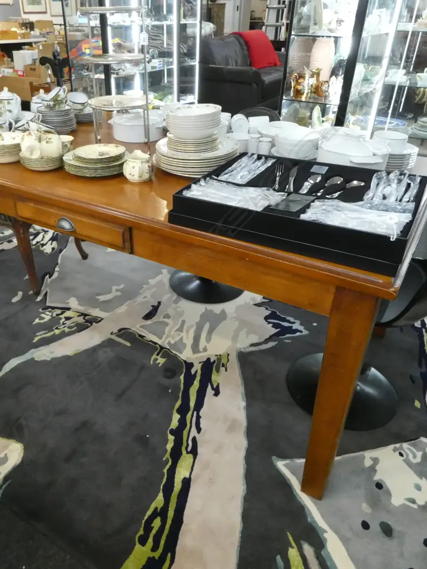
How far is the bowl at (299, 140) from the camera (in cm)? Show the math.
Opposite edges: (274, 141), (319, 141)
Physical size ≈ 16.1 cm
Size in the image = 319 − 274 = 45 px
Focal length ≈ 500 px
Distance from the camera = focal length × physical size ÷ size in the image = 500 × 16.1 ÷ 45 = 178.9 cm
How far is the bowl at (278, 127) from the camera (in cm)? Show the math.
Opposite edges: (258, 131), (298, 125)
Physical size ≈ 15.6 cm
Size in the image = √((298 − 258)² + (131 − 125)²) = 40 px
Distance from the camera = focal length × physical size ÷ size in the image = 500 × 15.6 ÷ 40 = 195.0 cm
